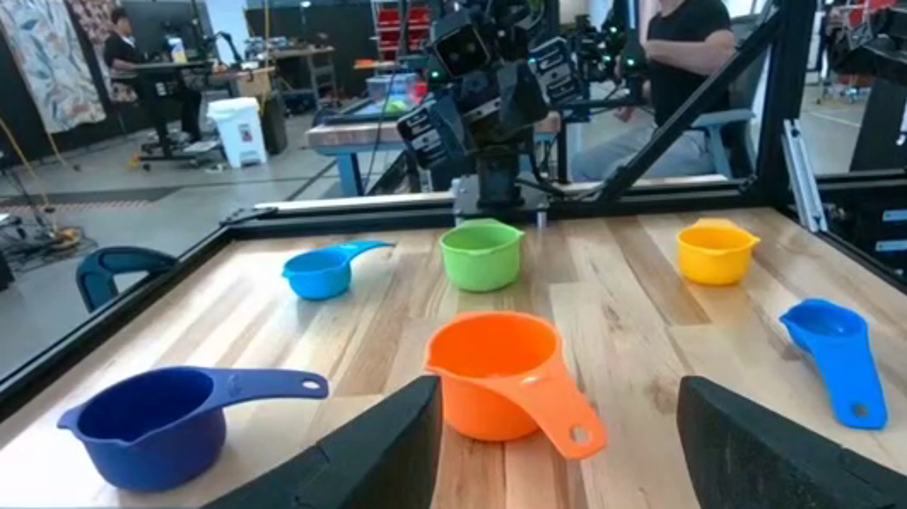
Input: Give the distance from the end effector fingertips to the blue cup at <159, 448>. (Unit: centimetres) Number only.
Output: 29.5
